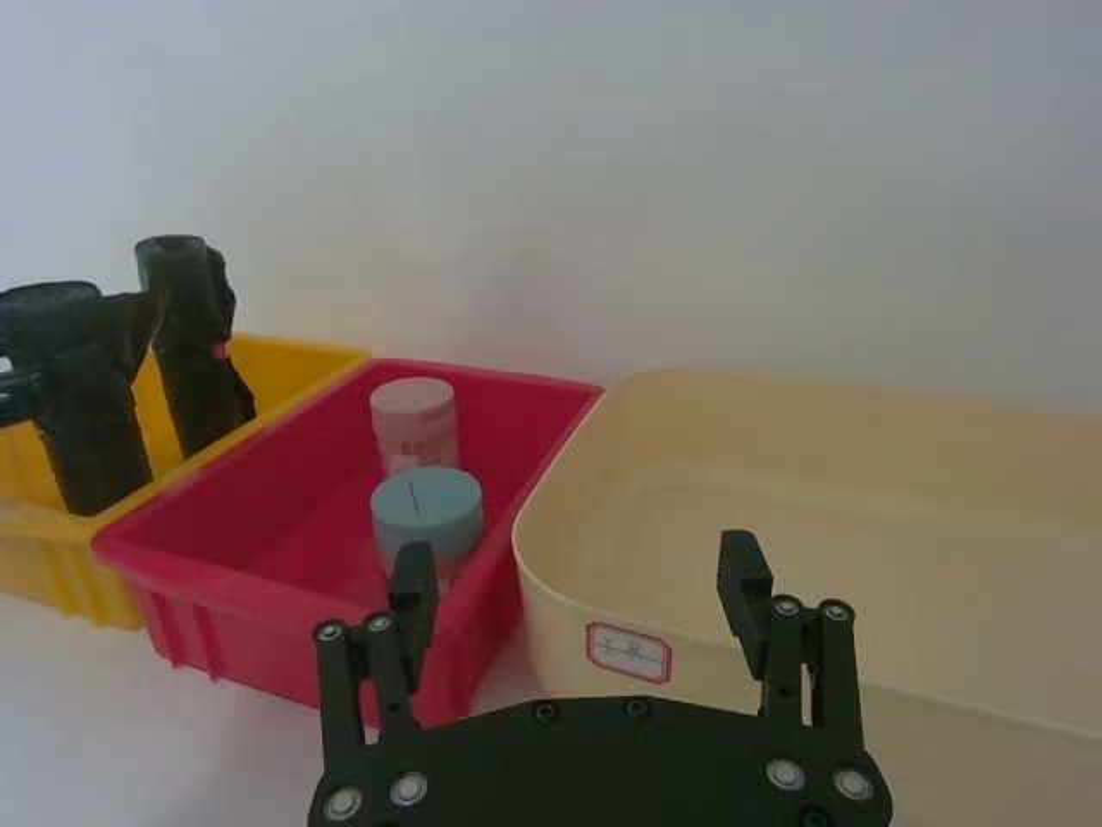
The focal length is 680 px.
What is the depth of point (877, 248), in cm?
42.7
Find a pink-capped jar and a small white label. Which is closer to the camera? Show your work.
Pink-capped jar: at (415, 405), depth ≈ 39.0 cm
Small white label: at (617, 650), depth ≈ 24.6 cm
Compare the depths: 24.6 < 39.0
Answer: small white label
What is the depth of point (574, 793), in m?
0.101
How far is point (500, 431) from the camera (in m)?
0.467
